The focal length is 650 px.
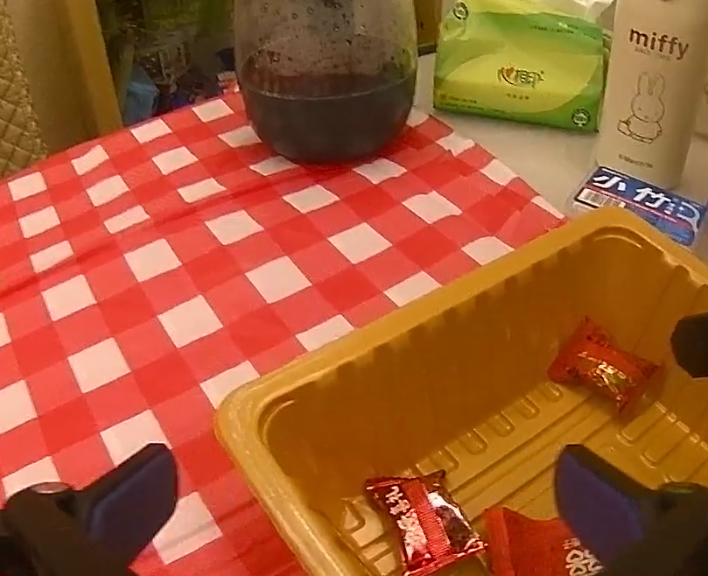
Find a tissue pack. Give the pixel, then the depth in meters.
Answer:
(519, 68), 0.471 meters

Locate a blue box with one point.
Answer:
(642,203)

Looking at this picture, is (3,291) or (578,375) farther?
(3,291)

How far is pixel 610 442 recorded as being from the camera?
0.273 m

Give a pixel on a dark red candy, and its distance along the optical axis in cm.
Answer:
(429,528), 23.2 cm

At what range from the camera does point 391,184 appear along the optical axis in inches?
16.72

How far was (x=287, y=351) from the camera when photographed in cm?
32.3

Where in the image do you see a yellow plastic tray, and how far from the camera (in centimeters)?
(244, 431), 20.9 centimeters

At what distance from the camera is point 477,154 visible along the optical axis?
44.5 cm

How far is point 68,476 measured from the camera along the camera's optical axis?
26.9 centimetres

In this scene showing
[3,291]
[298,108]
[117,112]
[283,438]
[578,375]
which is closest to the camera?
[283,438]

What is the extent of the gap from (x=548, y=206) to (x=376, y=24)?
15.6 centimetres

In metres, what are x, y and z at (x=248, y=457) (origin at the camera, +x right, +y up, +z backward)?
(-0.034, -0.054, -0.201)

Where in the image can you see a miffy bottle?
(656, 46)

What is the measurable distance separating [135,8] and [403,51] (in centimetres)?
92.5

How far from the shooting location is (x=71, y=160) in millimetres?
483

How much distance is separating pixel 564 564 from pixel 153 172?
0.376 m

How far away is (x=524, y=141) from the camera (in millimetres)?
473

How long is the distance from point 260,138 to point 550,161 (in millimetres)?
210

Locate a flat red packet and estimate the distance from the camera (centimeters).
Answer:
(537, 564), 21.6 centimeters

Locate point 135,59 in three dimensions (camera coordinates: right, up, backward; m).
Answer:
(-0.406, 0.423, -1.111)

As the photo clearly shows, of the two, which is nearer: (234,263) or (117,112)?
(234,263)

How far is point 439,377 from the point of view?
0.259 m
